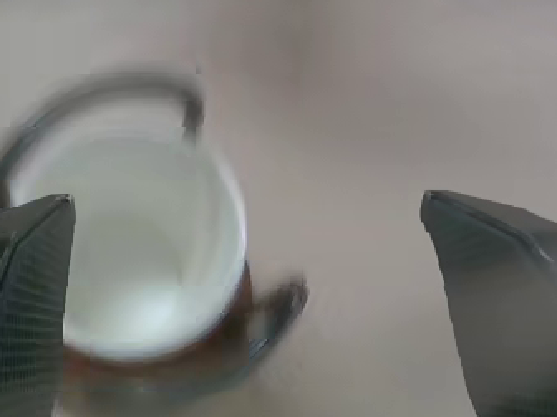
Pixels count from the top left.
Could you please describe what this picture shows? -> A blurry close-up view between two dark gripper fingers shows a white-lined, cup-like container with a reddish-brown outside and dark curved parts around it, on a pale surface.
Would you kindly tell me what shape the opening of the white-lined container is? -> The opening is round, looking slightly oval from this angle.
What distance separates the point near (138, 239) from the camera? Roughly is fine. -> 11 in.
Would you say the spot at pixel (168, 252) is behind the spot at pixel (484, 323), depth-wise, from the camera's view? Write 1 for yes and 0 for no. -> 1
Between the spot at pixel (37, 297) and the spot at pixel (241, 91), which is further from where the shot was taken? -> The spot at pixel (241, 91).
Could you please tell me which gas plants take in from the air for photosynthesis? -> Plants take in carbon dioxide for photosynthesis.
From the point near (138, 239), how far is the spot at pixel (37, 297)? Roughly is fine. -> 8 in.
